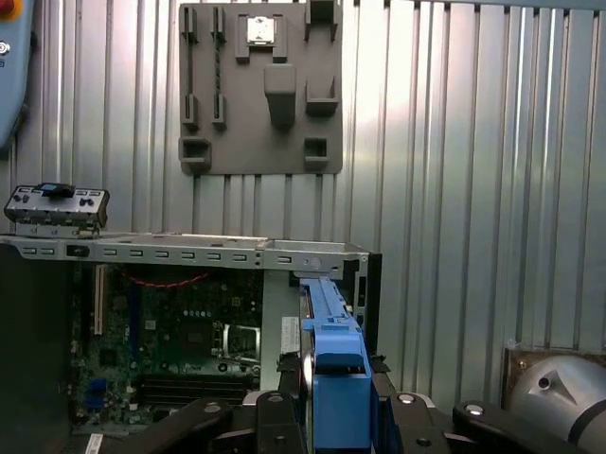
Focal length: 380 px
Range to pixel 430,20? Use centimeters. Answer: About 48.8cm.
Report the depth value at pixel 81,146. Use centimeters. Answer: I'd say 48.2cm.
Please report the distance between the lens and pixel 346,360. Use centimeters. Answer: About 13.5cm.
